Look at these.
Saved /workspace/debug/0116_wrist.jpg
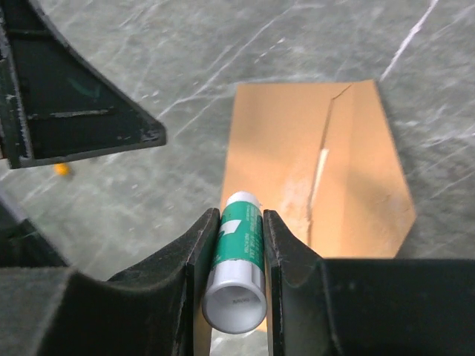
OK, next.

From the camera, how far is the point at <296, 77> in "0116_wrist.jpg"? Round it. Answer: I'd say 30 cm.
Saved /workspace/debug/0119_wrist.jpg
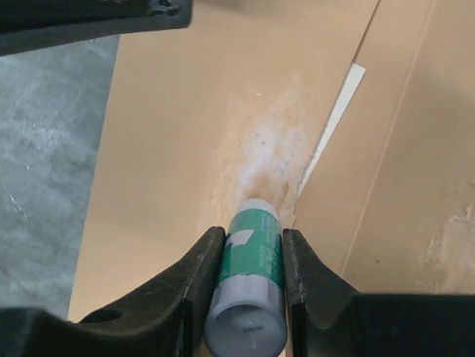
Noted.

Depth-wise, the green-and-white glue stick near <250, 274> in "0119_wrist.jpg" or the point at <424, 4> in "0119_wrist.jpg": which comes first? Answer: The green-and-white glue stick near <250, 274> in "0119_wrist.jpg" is closest.
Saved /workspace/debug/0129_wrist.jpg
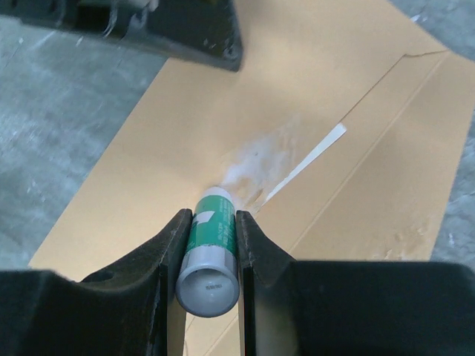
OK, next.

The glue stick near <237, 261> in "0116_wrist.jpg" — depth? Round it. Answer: It's roughly 10 cm from the lens.
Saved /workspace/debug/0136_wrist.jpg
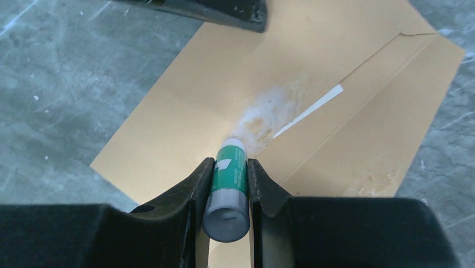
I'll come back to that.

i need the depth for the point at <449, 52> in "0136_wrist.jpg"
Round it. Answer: 15 cm, roughly.
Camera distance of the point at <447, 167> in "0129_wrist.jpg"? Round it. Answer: Its depth is about 17 cm.
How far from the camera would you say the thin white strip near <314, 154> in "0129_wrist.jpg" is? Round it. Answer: The depth is 17 cm.
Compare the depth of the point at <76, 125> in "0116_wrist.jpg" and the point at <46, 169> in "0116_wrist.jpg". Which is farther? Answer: Probably the point at <46, 169> in "0116_wrist.jpg".
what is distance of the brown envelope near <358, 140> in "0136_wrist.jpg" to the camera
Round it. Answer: About 17 cm from the camera.
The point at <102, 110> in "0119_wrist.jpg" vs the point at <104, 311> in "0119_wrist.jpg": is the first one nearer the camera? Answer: no
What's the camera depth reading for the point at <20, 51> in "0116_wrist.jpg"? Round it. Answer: Its depth is about 16 cm.
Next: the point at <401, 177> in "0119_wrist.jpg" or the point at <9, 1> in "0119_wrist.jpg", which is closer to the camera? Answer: The point at <9, 1> in "0119_wrist.jpg" is closer.
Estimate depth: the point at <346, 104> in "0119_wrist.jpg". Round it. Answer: 16 cm or so.
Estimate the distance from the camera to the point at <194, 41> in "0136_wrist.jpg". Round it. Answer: 15 cm, roughly.
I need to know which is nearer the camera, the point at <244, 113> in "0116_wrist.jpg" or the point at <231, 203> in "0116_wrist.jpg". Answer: The nearer one is the point at <231, 203> in "0116_wrist.jpg".
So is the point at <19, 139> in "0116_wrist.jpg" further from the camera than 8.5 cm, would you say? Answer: yes
